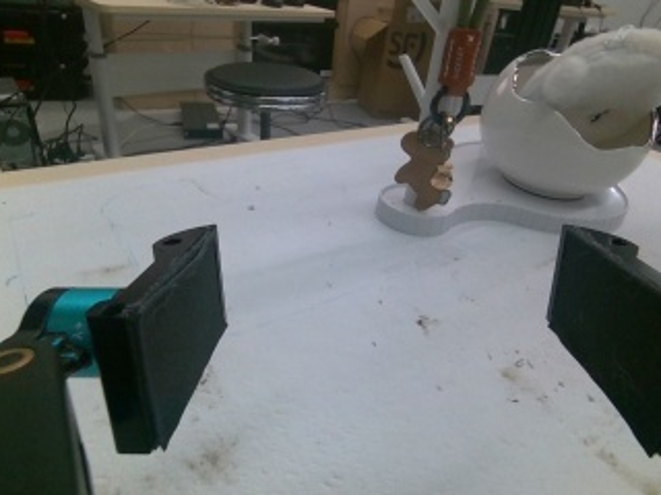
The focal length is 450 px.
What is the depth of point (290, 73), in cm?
119.5
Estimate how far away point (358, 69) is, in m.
2.80
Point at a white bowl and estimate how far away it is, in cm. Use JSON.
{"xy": [548, 161], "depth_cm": 34.5}
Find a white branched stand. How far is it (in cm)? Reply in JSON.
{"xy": [488, 201], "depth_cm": 35.8}
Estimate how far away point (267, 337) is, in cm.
22.3
